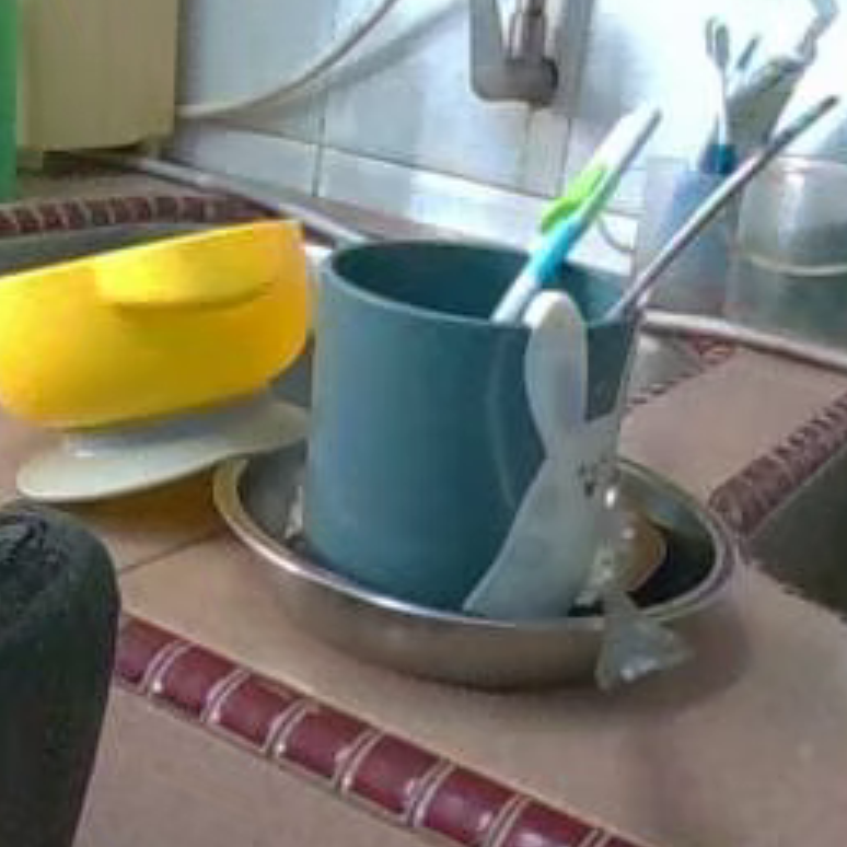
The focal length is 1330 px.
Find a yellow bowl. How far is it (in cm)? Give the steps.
Location: (175, 323)
Endpoints: (122, 252), (158, 415)
Apparent size = sqrt((158 - 122)^2 + (415 - 252)^2) = 167 px
Actual size: about 4.9 cm
Distance from the camera = focal length * actual size / apparent size = 1330 * 4.9 / 167 = 39.0 cm
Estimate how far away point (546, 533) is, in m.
0.32
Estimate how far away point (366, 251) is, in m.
0.35
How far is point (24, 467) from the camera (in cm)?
39.9
